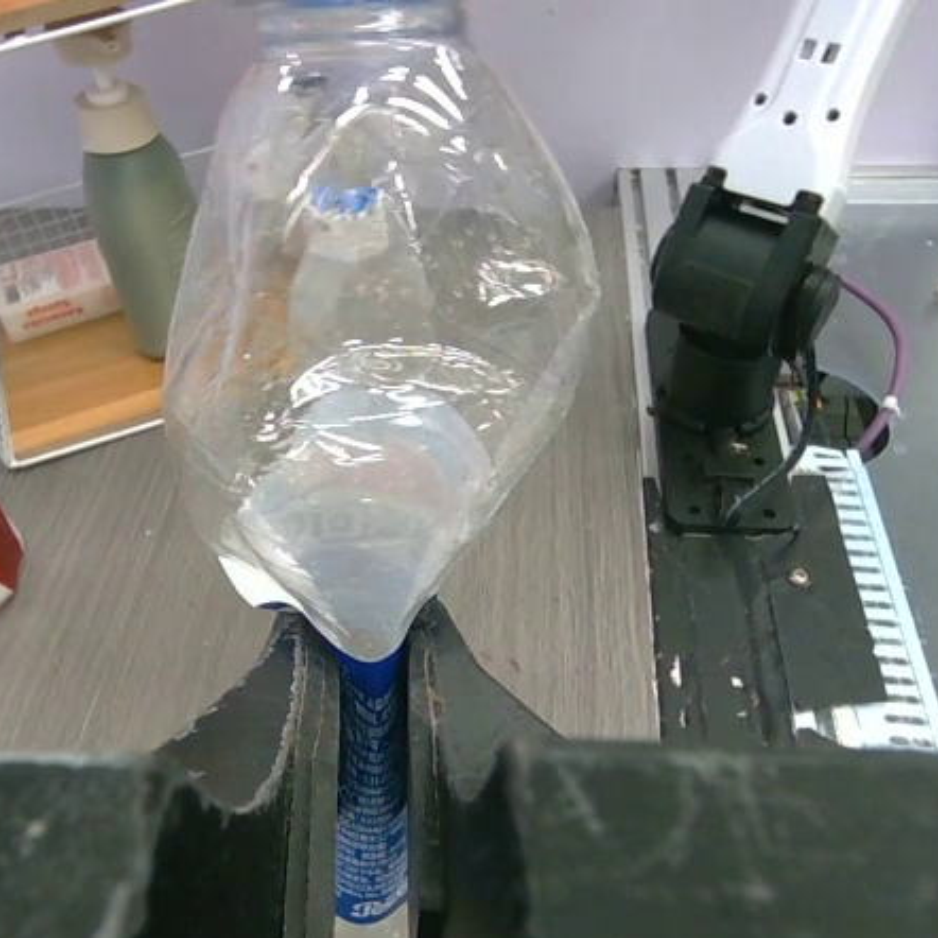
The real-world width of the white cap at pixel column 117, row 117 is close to 0.04 m.
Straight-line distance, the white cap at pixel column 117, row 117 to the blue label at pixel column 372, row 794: 0.48 m.
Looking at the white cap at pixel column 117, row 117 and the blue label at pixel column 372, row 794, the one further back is the white cap.
